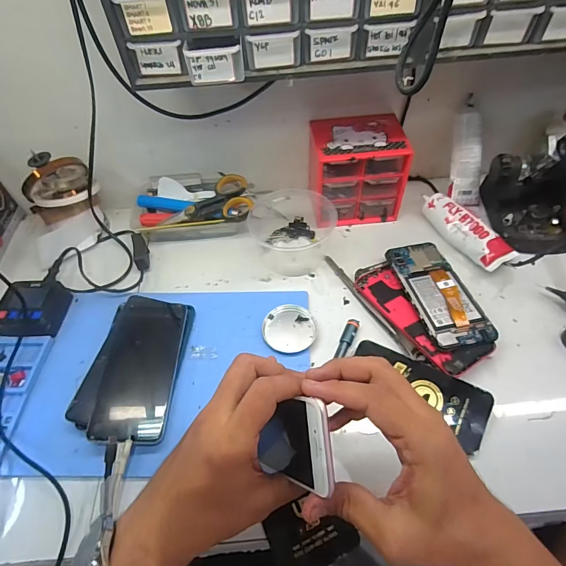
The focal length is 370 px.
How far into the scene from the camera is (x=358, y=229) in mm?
566

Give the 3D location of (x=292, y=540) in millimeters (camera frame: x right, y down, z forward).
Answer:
(9, 228, 329)

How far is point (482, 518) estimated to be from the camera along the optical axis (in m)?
0.227

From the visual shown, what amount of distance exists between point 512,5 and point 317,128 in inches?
9.72

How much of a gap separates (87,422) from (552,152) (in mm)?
609

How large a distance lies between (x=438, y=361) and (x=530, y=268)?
0.206 metres

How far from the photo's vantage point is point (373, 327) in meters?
0.452

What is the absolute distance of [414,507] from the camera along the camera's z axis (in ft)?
0.749

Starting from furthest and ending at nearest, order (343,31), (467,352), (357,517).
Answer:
(467,352) > (343,31) > (357,517)

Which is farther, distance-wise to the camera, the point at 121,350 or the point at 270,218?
the point at 270,218

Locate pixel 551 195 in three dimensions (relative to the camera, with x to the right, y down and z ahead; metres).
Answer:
(0.387, -0.126, 0.537)

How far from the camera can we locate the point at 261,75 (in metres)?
0.372

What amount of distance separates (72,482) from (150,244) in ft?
1.044

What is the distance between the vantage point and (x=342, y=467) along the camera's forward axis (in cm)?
36.3

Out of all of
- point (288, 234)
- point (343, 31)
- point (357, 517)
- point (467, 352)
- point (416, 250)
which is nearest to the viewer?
point (357, 517)

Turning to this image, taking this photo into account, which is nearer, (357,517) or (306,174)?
(357,517)

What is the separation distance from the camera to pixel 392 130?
512 millimetres

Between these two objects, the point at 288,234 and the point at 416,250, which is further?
the point at 288,234

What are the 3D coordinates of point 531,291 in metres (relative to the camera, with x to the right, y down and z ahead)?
(0.315, 0.011, 0.472)

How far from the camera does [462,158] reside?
53.7 cm

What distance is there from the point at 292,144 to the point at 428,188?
23.5cm

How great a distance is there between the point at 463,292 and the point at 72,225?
0.535 meters

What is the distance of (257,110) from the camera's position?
0.534 metres
